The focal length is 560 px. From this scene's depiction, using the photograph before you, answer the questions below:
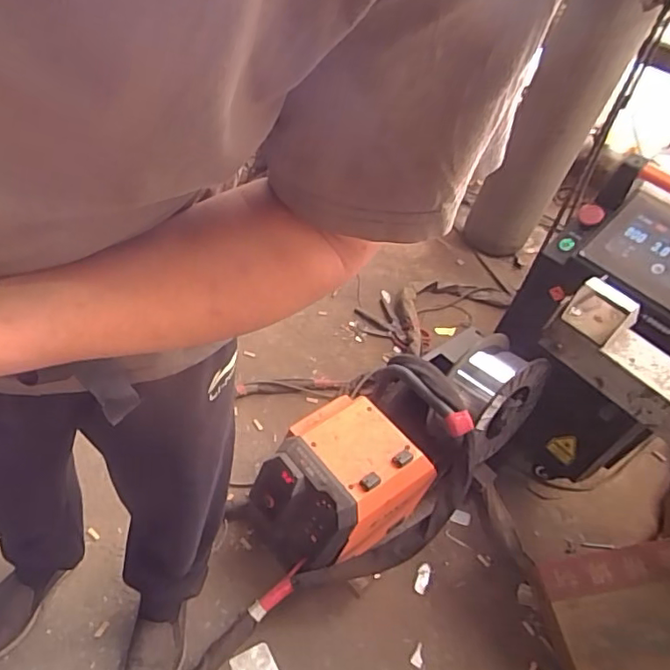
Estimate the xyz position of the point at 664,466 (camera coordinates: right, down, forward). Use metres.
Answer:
(0.866, 0.359, 1.679)

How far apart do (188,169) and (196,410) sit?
0.327m

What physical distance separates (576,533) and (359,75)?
1459 millimetres

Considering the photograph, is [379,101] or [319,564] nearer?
[379,101]

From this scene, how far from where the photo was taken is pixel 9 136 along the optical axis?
0.205m

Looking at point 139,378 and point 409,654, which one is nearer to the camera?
point 139,378

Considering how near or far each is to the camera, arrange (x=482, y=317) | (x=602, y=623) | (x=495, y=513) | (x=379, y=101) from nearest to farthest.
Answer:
(x=379, y=101) → (x=602, y=623) → (x=495, y=513) → (x=482, y=317)

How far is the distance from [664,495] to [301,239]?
1.585 metres

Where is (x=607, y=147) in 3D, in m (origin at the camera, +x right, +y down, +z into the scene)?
(1.053, -0.747, 2.478)

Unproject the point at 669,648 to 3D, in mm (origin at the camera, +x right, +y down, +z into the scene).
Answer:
(621, 602, 1177)

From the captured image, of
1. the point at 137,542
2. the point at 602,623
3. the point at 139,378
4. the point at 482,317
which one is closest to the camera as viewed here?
the point at 139,378

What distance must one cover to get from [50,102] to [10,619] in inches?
45.05

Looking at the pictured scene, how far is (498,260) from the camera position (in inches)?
87.83

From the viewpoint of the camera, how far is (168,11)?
0.575ft

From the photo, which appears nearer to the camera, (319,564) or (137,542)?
(137,542)

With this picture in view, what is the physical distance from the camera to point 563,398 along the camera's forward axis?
4.535ft

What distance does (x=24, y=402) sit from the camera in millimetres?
455

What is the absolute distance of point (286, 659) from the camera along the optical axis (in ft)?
3.679

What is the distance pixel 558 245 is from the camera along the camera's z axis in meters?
1.236

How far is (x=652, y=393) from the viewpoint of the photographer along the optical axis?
0.726m

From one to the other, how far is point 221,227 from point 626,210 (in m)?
1.041

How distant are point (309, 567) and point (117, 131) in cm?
100.7

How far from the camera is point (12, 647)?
1.005 meters
